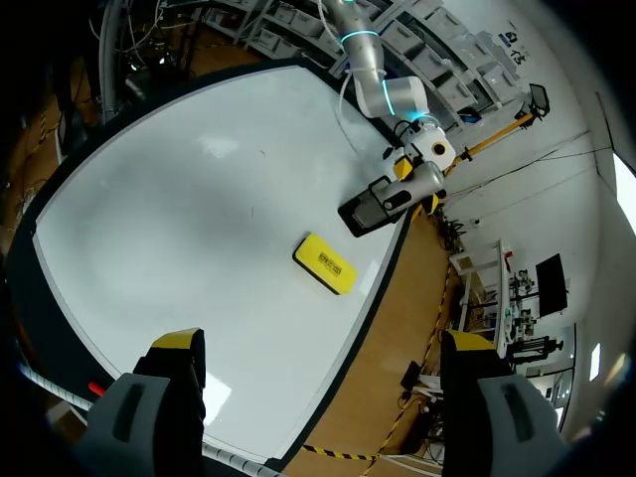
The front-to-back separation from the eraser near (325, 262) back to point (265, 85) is 0.085 metres.
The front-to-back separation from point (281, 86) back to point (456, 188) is 1.711 metres.
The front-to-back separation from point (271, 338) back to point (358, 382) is 0.878 metres.
